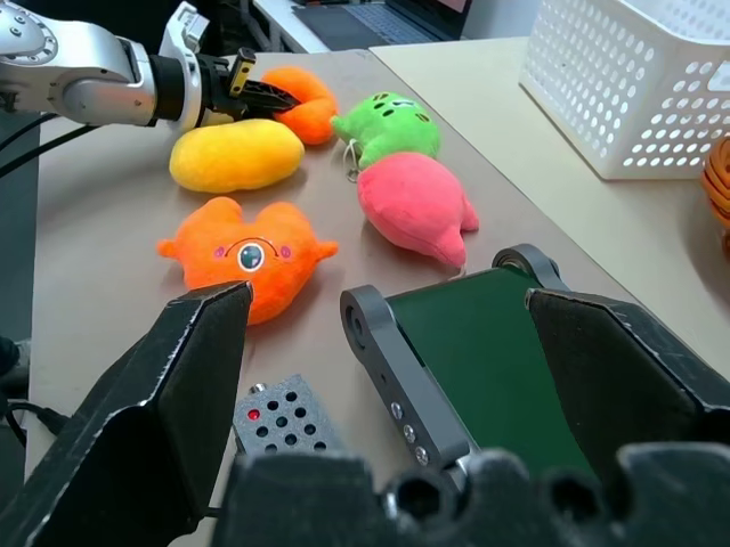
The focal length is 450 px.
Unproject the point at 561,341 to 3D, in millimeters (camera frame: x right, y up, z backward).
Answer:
(40, -14, -88)

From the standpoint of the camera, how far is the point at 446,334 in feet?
0.690

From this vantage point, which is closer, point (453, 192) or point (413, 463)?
point (413, 463)

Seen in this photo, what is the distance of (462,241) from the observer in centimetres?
31.6

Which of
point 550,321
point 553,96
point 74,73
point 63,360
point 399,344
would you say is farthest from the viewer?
point 553,96

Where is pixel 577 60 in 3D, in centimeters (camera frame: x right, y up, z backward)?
(22.3, 21.6, -45.7)

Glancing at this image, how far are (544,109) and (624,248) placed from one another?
0.233 meters

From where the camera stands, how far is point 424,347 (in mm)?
203

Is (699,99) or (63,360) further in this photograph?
(699,99)

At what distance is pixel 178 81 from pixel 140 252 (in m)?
0.139

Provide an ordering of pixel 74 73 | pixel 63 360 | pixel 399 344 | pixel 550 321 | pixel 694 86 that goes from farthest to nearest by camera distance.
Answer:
1. pixel 694 86
2. pixel 74 73
3. pixel 63 360
4. pixel 399 344
5. pixel 550 321

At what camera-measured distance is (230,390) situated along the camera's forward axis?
8.5 centimetres

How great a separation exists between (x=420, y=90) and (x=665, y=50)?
0.848 feet

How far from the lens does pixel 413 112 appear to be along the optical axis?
0.392 m

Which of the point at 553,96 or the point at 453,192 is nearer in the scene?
the point at 453,192

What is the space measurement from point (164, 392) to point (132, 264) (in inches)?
10.92

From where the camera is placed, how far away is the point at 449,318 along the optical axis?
8.58 inches

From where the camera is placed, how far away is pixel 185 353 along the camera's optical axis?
0.210 ft

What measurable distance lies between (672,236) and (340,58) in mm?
437

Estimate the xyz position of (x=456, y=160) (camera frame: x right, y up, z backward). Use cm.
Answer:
(9.3, 10.8, -43.4)

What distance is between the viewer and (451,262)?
309 millimetres

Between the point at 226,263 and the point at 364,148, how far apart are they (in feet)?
0.589

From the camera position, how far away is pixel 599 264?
1.123ft
